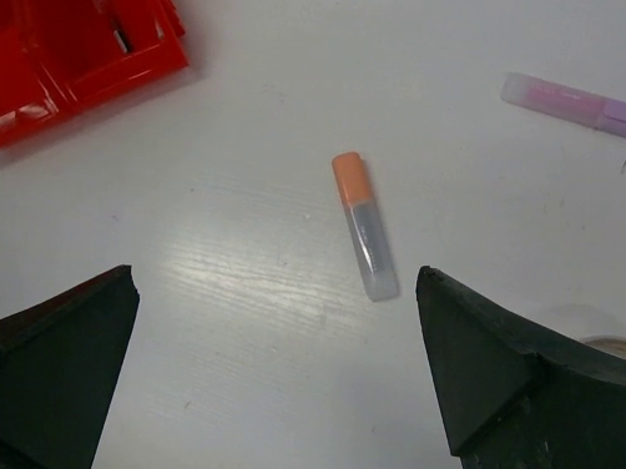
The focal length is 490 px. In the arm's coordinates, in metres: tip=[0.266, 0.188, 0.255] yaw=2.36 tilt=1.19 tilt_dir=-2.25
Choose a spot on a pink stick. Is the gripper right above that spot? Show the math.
Pink stick: at (586, 107)
Where the gripper would land: (367, 333)
Offset right in the image ≈ 0.172 m
Offset up in the image ≈ 0.161 m
Image right, in the arm's axes = (cos(yaw), sin(yaw)) = (cos(2.36), sin(2.36)) = (-0.710, 0.704)
Image up, in the arm's axes = (-sin(yaw), cos(yaw)) = (-0.704, -0.710)
Move = offset right × image right + offset up × image up = 0.172 × (-0.710, 0.704) + 0.161 × (-0.704, -0.710) = (-0.235, 0.007) m
Target = tip + move = (0.266, 0.188) + (-0.235, 0.007) = (0.031, 0.195) m
Distance to move = √((-0.235)² + 0.007²) = 0.235 m
Lined up (within 0.02 m)? 0.235 ≥ 0.02, so no
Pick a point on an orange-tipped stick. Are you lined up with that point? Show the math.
Orange-tipped stick: at (364, 226)
Where the gripper would land: (367, 333)
Offset right in the image ≈ 0.002 m
Offset up in the image ≈ 0.081 m
Image right, in the arm's axes = (cos(yaw), sin(yaw)) = (cos(2.36), sin(2.36)) = (-0.710, 0.704)
Image up, in the arm's axes = (-sin(yaw), cos(yaw)) = (-0.704, -0.710)
Move = offset right × image right + offset up × image up = 0.002 × (-0.710, 0.704) + 0.081 × (-0.704, -0.710) = (-0.058, -0.056) m
Target = tip + move = (0.266, 0.188) + (-0.058, -0.056) = (0.208, 0.132) m
Distance to move = √((-0.058)² + (-0.056)²) = 0.081 m
Lined up (within 0.02 m)? 0.081 ≥ 0.02, so no
